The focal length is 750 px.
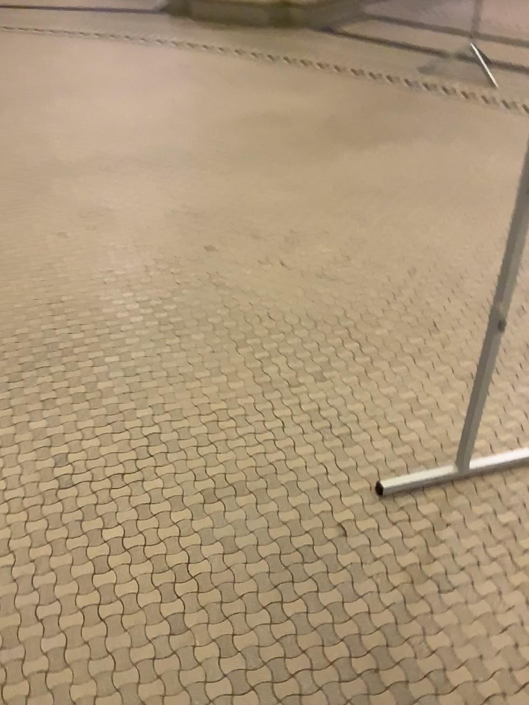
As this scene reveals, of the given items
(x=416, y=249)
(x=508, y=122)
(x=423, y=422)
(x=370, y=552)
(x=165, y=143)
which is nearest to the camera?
(x=370, y=552)

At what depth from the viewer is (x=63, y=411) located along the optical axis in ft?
6.59

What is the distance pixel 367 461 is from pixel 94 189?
6.35 feet

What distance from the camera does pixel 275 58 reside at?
195 inches

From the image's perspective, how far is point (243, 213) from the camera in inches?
119

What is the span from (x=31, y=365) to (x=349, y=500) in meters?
1.02

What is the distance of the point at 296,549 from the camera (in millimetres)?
1632

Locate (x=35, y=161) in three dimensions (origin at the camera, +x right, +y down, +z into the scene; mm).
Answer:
(-1065, -888, 3494)

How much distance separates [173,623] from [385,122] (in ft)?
10.3

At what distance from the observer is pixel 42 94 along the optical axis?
14.2 ft

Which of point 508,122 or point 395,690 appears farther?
point 508,122

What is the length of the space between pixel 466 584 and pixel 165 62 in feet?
13.8

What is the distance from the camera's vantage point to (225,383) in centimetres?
212

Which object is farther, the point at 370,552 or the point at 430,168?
the point at 430,168

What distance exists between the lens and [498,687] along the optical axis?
137 centimetres

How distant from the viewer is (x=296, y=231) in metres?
2.89

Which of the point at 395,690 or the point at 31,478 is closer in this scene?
the point at 395,690

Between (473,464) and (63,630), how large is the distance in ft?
3.31

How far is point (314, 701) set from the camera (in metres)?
1.34

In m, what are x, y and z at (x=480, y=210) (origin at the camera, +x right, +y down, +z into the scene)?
(0.87, -0.57, 3.06)

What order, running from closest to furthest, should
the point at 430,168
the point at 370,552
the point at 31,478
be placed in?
the point at 370,552, the point at 31,478, the point at 430,168

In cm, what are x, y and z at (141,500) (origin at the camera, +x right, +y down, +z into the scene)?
(-29, 35, 175)

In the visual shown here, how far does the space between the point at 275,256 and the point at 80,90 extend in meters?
2.31
